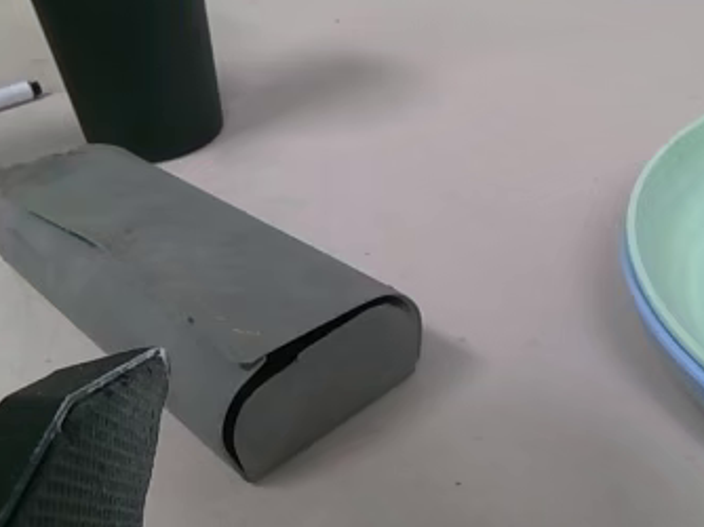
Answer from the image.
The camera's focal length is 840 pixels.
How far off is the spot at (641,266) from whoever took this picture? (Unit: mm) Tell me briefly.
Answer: About 195 millimeters.
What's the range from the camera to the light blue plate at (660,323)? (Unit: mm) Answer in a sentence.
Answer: It's 181 millimeters away.
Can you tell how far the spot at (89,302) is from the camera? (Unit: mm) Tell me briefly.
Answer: 237 millimeters or so.
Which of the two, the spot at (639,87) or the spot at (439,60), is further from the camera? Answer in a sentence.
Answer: The spot at (439,60), it's more distant.
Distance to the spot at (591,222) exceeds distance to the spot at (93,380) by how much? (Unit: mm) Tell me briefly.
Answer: 190 millimeters farther.
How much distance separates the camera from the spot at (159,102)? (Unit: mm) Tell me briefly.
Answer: Looks like 344 millimeters.
